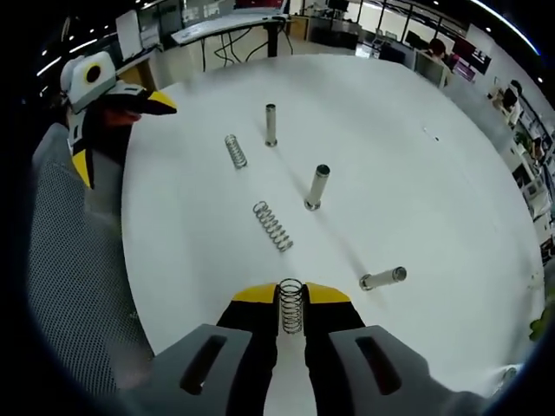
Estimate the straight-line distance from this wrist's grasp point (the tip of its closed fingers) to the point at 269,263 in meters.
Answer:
0.042

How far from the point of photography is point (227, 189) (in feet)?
0.655

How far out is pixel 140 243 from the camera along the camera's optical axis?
162 millimetres

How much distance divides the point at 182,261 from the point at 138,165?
7.30 inches

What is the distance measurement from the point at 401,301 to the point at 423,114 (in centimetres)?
46.0

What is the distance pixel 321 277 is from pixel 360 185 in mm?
120

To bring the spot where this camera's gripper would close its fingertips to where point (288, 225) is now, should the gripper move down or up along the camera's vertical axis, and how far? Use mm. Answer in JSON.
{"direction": "up", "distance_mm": 40}

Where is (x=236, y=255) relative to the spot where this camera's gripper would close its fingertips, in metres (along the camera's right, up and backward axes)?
(-0.050, 0.013, -0.040)

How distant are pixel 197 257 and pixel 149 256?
6.4 centimetres

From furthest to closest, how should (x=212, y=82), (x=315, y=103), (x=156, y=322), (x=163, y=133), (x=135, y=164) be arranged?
(x=212, y=82) > (x=315, y=103) > (x=163, y=133) > (x=135, y=164) > (x=156, y=322)

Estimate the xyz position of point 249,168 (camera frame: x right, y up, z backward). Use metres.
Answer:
(-0.042, 0.043, -0.215)

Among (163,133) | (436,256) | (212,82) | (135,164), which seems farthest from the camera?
(212,82)

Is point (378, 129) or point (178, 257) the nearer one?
point (178, 257)

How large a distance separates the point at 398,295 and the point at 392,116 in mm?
334

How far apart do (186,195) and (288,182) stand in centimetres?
12.2

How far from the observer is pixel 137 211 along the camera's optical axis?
0.181 meters

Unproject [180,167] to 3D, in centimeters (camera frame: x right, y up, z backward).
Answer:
(-13.9, 4.9, -21.5)

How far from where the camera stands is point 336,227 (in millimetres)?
182

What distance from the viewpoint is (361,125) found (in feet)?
0.890

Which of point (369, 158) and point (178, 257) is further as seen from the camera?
point (369, 158)

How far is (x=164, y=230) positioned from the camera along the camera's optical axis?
0.565ft

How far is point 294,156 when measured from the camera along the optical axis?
22.6 cm

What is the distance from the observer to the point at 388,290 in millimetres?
148

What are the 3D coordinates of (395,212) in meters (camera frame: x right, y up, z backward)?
(0.133, -0.010, -0.192)

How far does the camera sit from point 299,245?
17.2 cm

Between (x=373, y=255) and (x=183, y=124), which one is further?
(x=183, y=124)

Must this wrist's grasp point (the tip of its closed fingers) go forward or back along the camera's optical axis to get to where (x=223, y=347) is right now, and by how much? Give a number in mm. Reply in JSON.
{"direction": "back", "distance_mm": 80}
